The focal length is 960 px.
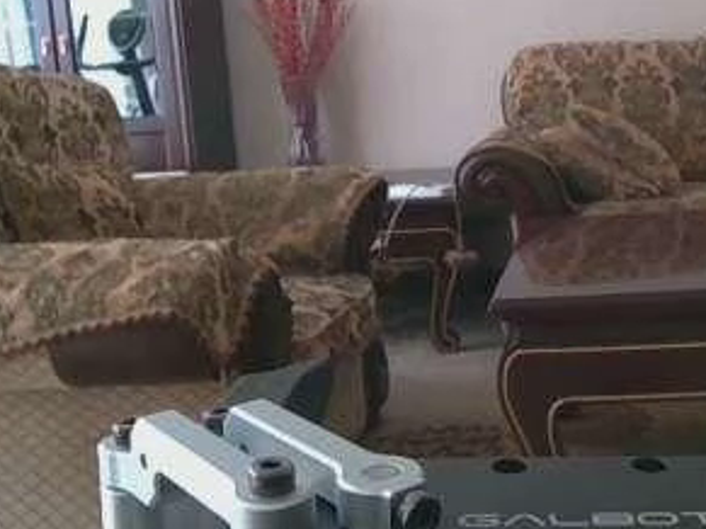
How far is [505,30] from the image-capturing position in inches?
141.40

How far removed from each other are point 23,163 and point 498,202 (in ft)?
4.410

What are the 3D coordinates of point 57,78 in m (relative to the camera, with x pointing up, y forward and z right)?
(0.427, 2.267, -0.663)

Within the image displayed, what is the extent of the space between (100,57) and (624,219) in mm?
2174

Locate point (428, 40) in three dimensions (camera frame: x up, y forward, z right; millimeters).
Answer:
(875, 3675, 293)

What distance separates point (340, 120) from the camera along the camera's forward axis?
3826 millimetres

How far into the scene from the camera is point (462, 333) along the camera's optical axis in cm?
326.6

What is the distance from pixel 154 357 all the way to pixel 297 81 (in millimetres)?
2309

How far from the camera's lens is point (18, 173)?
2.027m

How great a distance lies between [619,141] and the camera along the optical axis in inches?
112.04

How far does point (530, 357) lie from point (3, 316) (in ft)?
2.798

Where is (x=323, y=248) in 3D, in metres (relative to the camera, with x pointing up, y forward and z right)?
(0.040, 2.303, -0.062)

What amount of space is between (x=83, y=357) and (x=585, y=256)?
3.212ft

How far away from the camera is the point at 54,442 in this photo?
1724 mm

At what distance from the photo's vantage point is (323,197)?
93.61 inches

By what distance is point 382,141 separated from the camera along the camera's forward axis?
12.480ft

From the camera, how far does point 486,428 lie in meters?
2.445

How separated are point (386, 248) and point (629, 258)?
4.037 feet
